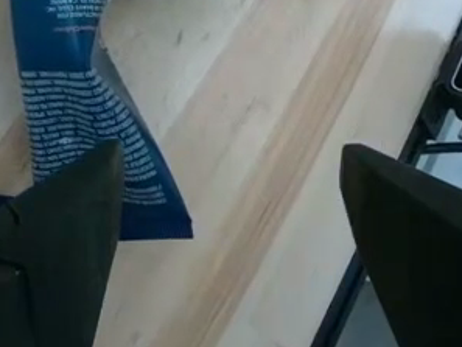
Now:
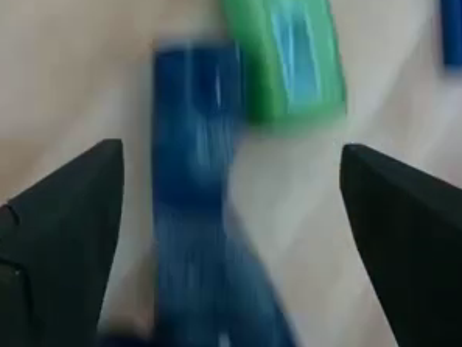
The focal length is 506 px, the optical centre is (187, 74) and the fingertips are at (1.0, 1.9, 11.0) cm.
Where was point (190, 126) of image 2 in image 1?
out of view
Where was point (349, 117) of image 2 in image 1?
out of view
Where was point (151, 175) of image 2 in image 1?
[13, 32]
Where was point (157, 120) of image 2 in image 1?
out of view
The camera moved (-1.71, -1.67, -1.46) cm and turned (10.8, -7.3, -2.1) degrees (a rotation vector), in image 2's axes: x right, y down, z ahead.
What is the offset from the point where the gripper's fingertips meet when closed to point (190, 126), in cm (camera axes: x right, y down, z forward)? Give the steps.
In image 1: out of view, so can't triangulate
Depth: about 13.6 cm
Right of the camera = (x - centre x) * depth / focal length = (190 - 187) * 13.6 / 506 = 0.1 cm
Down from the camera = (y - centre y) * depth / focal length = (126 - 74) * 13.6 / 506 = 1.4 cm
From the fingertips = (right, down, depth) - fingertips = (0.1, 1.4, 13.6) - (1.0, 1.9, 11.0) = (-0.9, -0.5, 2.6) cm
Between the fingers? no
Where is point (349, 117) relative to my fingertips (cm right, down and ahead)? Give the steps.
In image 1: out of view, so can't triangulate
Depth: about 20.5 cm
Right of the camera = (x - centre x) * depth / focal length = (349 - 187) * 20.5 / 506 = 6.6 cm
Down from the camera = (y - centre y) * depth / focal length = (117 - 74) * 20.5 / 506 = 1.7 cm
From the fingertips = (right, down, depth) - fingertips = (6.6, 1.7, 20.5) - (1.0, 1.9, 11.0) = (5.6, -0.2, 9.5) cm
Between the fingers? no
